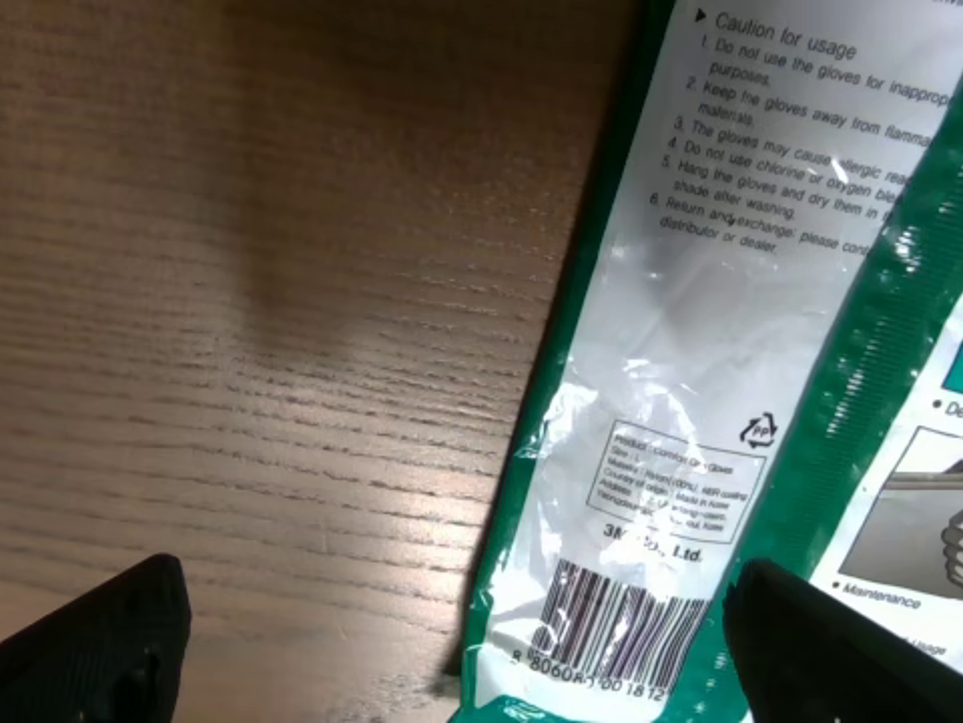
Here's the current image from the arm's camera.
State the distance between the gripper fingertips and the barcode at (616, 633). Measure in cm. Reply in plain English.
The separation between the fingertips and the barcode at (616, 633) measures 7.5 cm.
